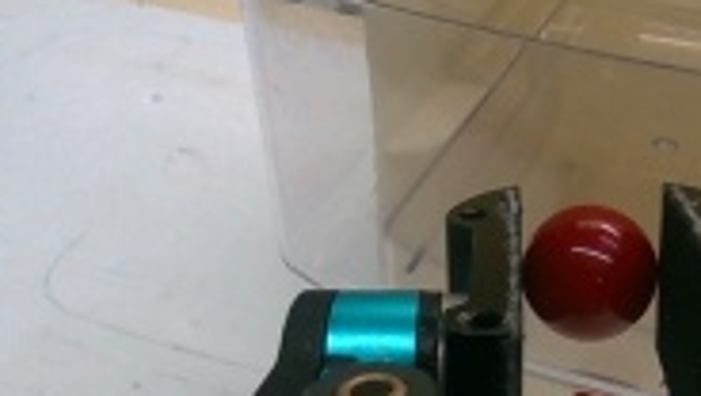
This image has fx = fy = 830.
[INFO] point column 9, row 39 distance from lens (inches): 20
[INFO] depth to point column 104, row 390 (inches): 11
[INFO] range point column 695, row 226 to point column 108, row 20 (inches): 18
[INFO] d(point column 123, row 279, point column 9, row 39) (inches): 9
[INFO] depth at point column 123, row 279 (inches): 13
[INFO] depth of point column 188, row 135 (inches): 16
[INFO] further back: point column 211, row 363 or point column 695, row 226: point column 211, row 363
